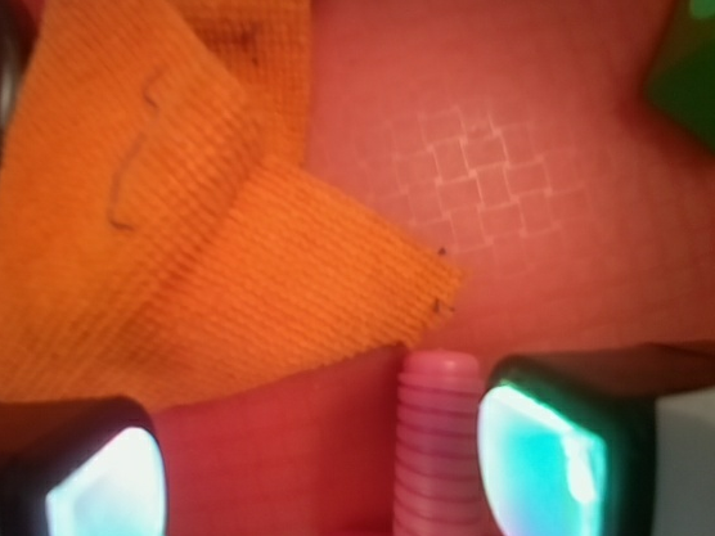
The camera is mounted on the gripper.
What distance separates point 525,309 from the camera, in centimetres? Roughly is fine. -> 10
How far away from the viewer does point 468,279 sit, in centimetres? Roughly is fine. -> 10
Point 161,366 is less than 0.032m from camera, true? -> No
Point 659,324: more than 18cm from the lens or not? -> No
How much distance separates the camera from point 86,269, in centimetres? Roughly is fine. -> 6
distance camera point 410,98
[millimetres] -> 101
